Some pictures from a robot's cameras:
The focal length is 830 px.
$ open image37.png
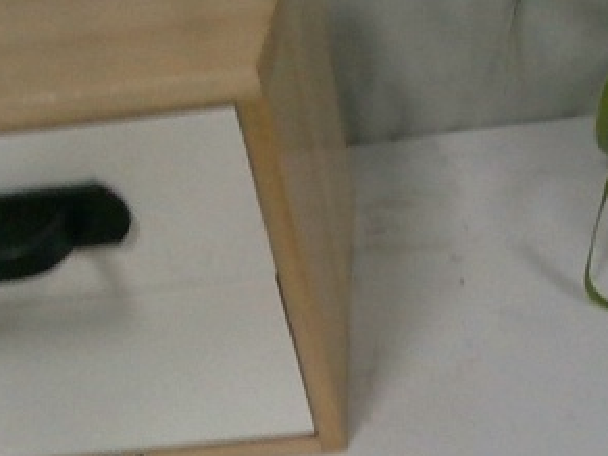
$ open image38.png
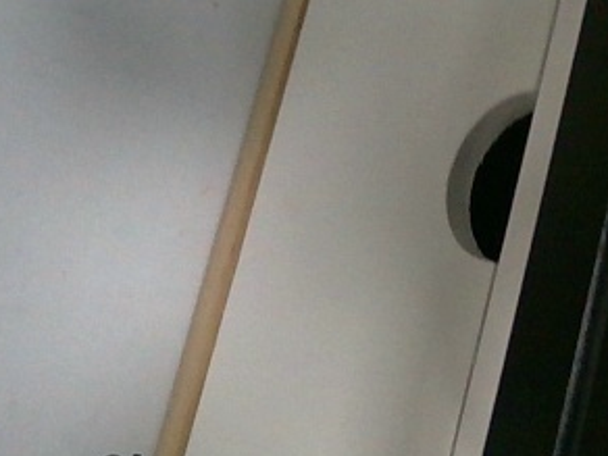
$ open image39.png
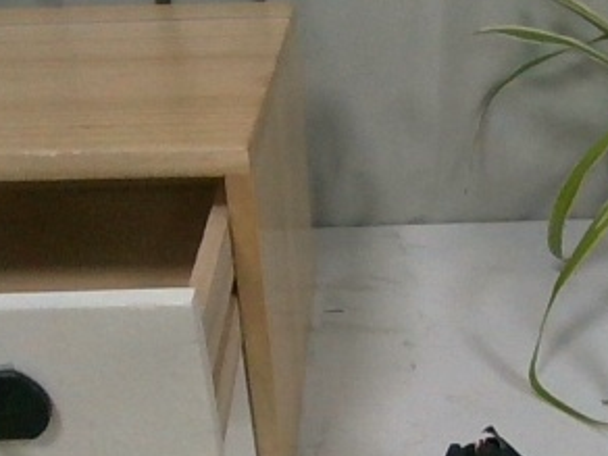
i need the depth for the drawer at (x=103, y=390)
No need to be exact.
about 0.27 m
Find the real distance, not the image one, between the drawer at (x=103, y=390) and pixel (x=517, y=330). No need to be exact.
about 0.37 m
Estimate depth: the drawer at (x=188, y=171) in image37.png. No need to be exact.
about 0.33 m
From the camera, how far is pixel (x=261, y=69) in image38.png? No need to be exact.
about 0.28 m
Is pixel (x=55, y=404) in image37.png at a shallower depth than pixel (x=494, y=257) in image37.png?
yep
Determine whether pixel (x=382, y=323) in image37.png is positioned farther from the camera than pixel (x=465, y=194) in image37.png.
nope
